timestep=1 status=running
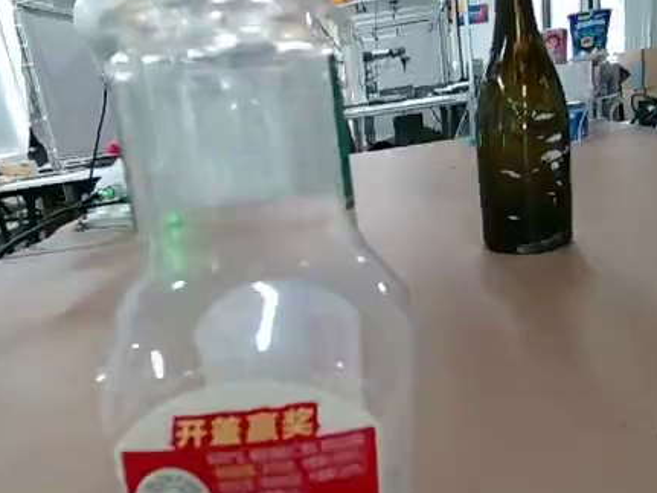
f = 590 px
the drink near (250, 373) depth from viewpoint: 88 millimeters
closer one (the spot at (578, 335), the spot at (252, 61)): the spot at (252, 61)
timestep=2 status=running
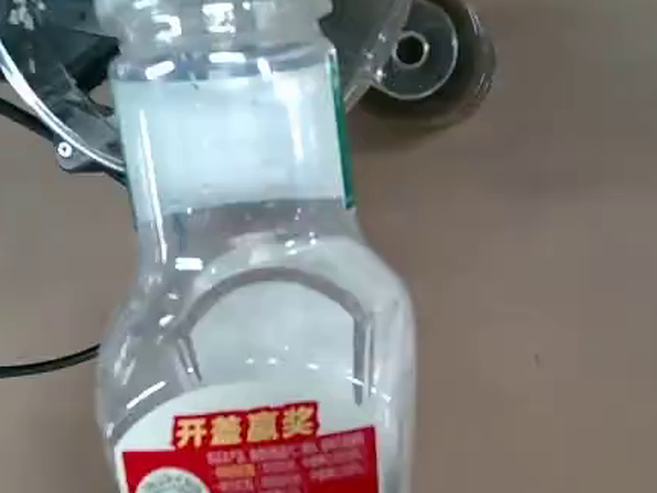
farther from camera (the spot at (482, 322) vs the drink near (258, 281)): the spot at (482, 322)
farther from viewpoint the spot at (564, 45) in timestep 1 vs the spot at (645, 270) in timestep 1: the spot at (564, 45) in timestep 1
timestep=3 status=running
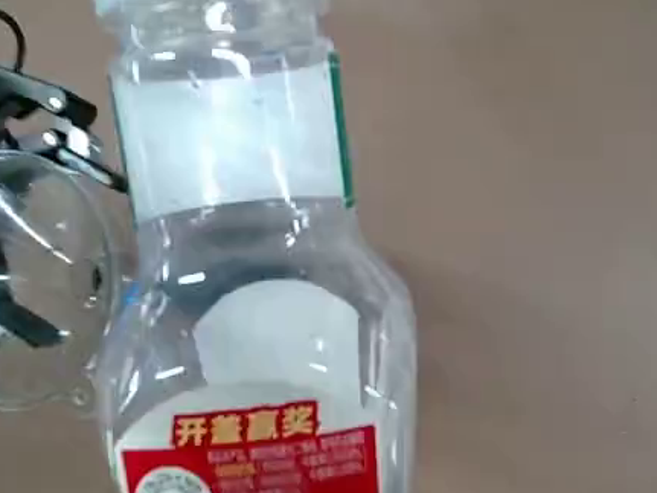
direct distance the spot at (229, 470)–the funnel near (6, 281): 284 millimeters
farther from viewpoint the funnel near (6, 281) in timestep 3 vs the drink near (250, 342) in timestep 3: the funnel
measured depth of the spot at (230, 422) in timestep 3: 89 millimeters
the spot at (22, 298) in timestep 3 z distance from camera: 325 millimeters
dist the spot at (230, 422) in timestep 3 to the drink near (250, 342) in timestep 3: 13 millimeters
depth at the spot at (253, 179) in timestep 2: 99 millimeters
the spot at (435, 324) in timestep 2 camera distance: 516 millimeters
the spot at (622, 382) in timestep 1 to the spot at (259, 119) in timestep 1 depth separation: 214 millimeters
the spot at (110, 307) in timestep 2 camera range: 633 millimeters
